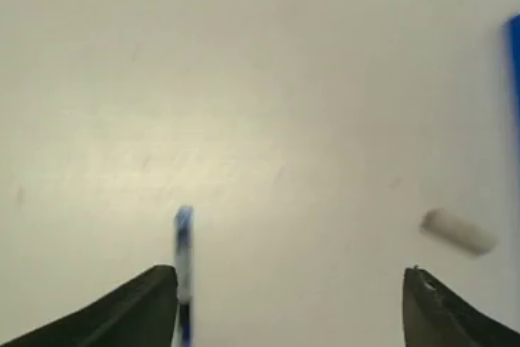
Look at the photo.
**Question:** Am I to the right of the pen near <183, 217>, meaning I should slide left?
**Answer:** yes

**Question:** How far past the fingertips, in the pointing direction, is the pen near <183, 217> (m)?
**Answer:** 0.151

